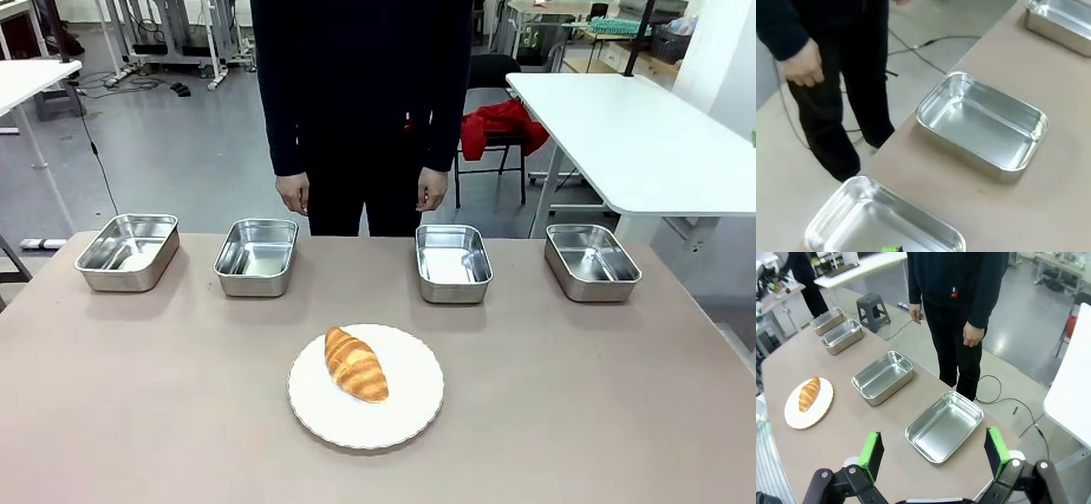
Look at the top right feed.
Question: What's the 3D distance pixel (1031,79) to pixel (899,69)?
Answer: 129 centimeters

Question: Distance of pixel (973,40) from the lens?
Answer: 201 centimeters

Question: Need depth of pixel (769,55) from the camera.
Answer: 200 centimeters

Question: depth of pixel (996,112)
Answer: 60 centimeters

